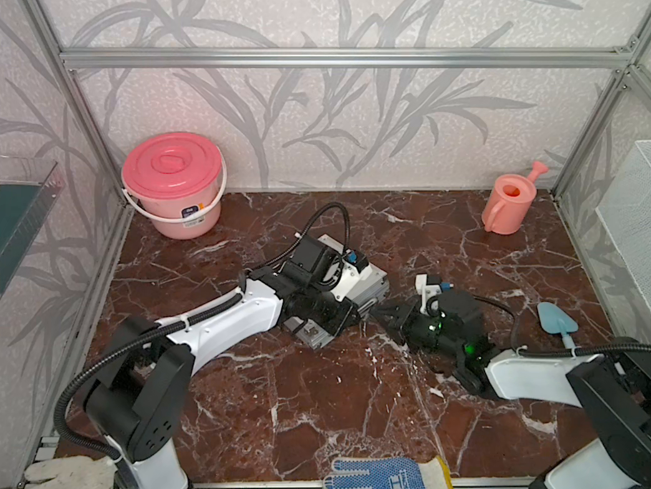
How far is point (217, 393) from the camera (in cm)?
89.1
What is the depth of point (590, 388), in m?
0.476
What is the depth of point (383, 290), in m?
0.936
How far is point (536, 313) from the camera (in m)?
0.999
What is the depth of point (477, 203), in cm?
121.3
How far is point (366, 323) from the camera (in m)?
0.985
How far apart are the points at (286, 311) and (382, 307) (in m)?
0.272
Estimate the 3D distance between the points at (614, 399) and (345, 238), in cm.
45.8
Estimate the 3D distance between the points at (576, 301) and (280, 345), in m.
0.660
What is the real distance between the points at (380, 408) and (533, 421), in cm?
28.5
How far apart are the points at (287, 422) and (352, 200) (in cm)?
58.8
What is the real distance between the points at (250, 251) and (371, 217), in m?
0.320
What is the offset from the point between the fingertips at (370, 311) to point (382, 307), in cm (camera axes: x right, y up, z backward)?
2.0, 1.0, 1.9
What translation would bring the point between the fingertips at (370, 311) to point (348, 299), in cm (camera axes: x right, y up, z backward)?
-4.7, 3.5, 8.3
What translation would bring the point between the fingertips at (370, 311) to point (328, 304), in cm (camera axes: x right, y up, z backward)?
-8.3, 2.8, 9.7
